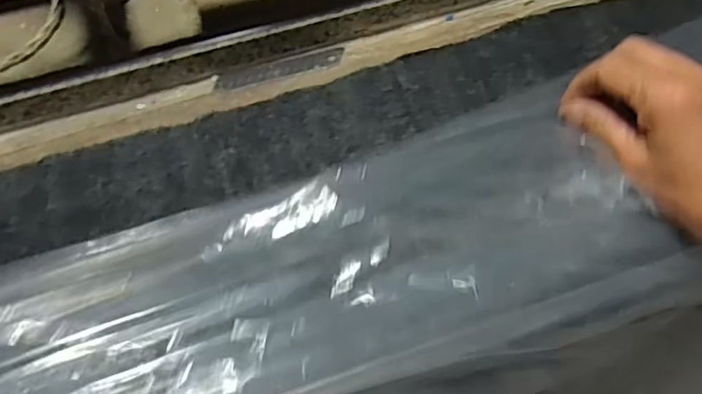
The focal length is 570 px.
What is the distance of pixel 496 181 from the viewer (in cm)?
34.9

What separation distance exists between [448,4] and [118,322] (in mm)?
316

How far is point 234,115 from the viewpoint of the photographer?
389mm

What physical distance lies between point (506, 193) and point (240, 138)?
0.579 ft

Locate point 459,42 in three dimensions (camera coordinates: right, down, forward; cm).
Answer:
(8.0, -11.4, 41.2)

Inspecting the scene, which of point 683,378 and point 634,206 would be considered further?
point 683,378

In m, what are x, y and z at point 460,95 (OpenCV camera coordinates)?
(0.077, -0.071, 0.392)

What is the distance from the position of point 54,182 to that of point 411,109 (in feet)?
0.785

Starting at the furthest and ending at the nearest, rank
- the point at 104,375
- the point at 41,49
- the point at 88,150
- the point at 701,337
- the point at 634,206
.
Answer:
1. the point at 701,337
2. the point at 41,49
3. the point at 88,150
4. the point at 634,206
5. the point at 104,375

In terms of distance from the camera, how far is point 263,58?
0.405 metres

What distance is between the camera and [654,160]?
0.322m

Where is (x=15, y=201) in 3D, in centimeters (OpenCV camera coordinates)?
(-21.2, 0.3, 35.9)

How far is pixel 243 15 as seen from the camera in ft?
1.373

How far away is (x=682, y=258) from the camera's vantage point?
1.109ft

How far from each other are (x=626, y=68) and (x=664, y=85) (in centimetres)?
2.5

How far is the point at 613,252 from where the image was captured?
0.334 m

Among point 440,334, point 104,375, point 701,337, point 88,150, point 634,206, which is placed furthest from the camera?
point 701,337

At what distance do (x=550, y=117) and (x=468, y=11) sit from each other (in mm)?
116

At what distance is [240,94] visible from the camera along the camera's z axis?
401 millimetres

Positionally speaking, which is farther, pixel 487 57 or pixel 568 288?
pixel 487 57

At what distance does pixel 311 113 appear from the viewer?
15.27 inches

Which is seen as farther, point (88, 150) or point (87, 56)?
point (87, 56)

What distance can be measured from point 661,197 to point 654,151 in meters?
0.029
